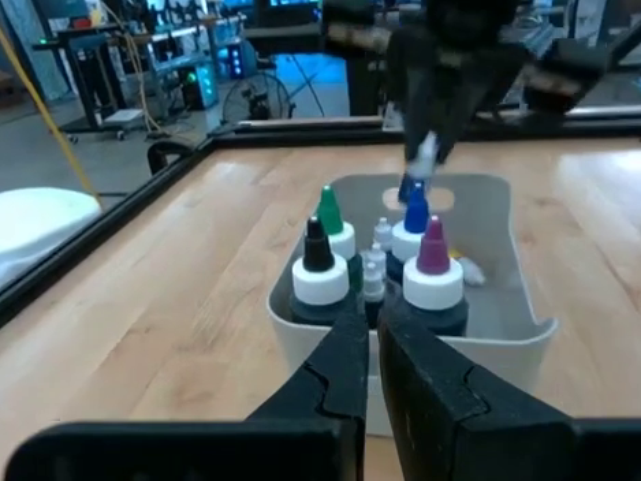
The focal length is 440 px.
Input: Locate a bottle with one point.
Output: (423, 161)
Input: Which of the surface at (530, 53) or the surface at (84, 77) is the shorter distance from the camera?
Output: The surface at (530, 53).
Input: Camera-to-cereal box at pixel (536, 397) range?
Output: No cereal box in view, so I can't say.
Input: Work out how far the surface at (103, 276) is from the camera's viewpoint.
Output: Maybe 42.3 centimetres.
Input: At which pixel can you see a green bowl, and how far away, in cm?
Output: I can't see the green bowl here.
